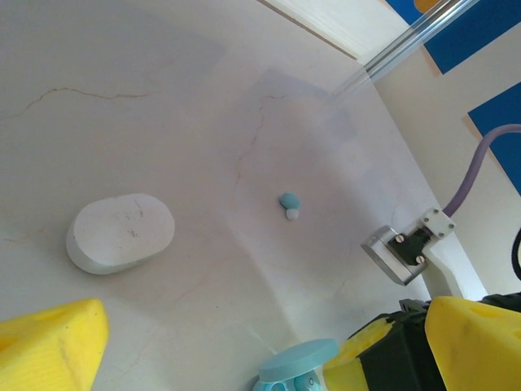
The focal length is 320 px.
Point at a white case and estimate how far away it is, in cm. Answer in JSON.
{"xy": [120, 232], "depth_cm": 17.5}
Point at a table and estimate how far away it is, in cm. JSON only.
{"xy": [164, 107], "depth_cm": 28.1}
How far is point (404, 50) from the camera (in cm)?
79.3
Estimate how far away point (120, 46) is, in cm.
27.9
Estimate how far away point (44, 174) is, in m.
0.189
